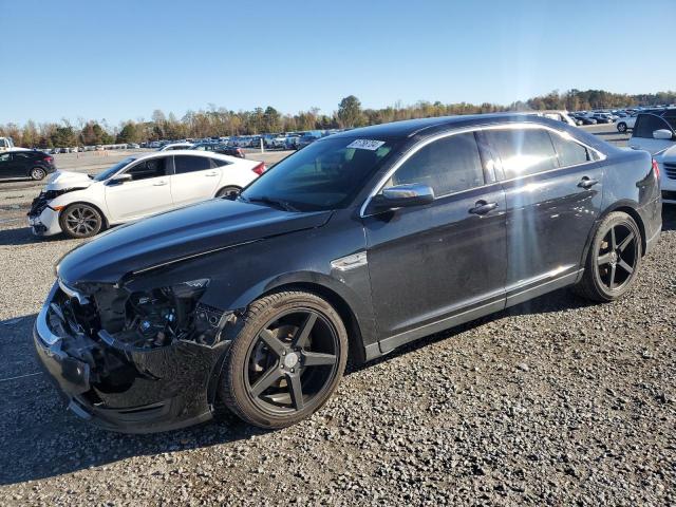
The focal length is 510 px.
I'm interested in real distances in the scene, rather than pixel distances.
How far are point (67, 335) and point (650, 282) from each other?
5086 mm

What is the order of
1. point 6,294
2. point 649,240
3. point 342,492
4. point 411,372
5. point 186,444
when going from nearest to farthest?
point 342,492
point 186,444
point 411,372
point 649,240
point 6,294

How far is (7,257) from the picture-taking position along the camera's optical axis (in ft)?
27.1

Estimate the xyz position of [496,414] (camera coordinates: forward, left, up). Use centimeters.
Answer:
(302, -93, -95)

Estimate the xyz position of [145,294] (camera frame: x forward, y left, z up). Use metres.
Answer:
(2.72, 1.02, -0.21)

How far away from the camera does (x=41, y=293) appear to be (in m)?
5.97

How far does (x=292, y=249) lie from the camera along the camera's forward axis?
2.97 metres

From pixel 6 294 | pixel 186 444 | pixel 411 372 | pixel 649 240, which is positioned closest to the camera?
pixel 186 444

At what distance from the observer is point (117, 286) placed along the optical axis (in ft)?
9.04

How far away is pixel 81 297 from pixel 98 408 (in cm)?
63

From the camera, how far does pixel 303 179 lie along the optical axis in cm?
400

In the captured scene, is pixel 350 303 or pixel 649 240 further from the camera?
pixel 649 240

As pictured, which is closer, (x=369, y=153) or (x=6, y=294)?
(x=369, y=153)

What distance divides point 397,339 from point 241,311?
1.14 meters

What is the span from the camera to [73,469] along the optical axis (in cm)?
279

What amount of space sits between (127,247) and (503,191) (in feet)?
8.58

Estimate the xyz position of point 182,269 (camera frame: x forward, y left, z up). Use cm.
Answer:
(275, 83, -9)

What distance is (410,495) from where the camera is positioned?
2.41 meters

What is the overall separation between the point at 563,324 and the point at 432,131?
194cm

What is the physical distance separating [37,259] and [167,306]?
6.45m

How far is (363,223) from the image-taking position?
3240 mm

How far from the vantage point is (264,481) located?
260 cm

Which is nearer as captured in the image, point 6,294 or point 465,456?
point 465,456
